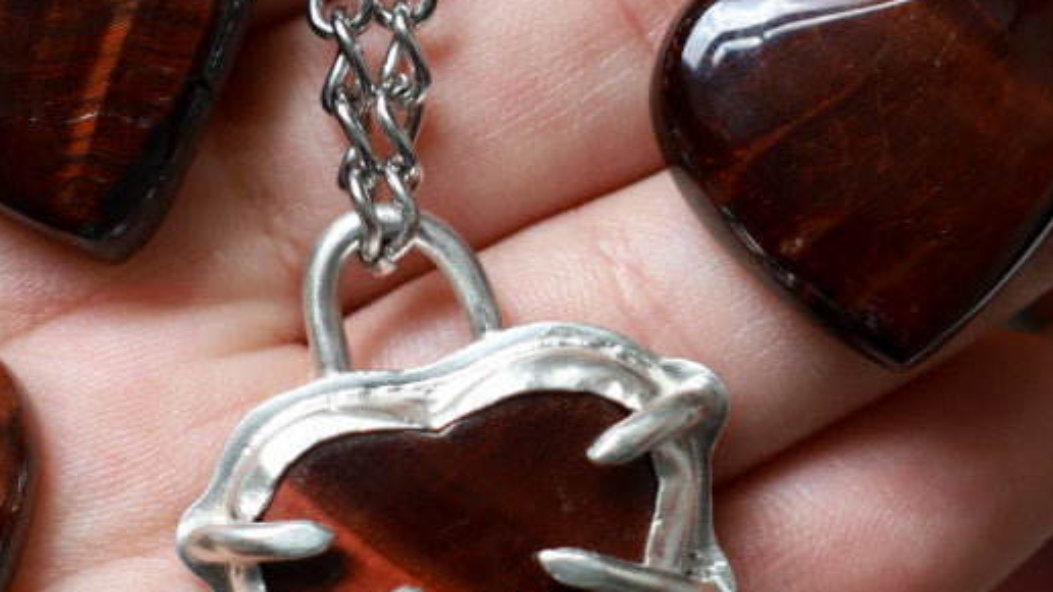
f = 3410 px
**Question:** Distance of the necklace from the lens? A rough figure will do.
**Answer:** 19 cm

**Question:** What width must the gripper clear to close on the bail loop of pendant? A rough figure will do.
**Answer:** 1 cm

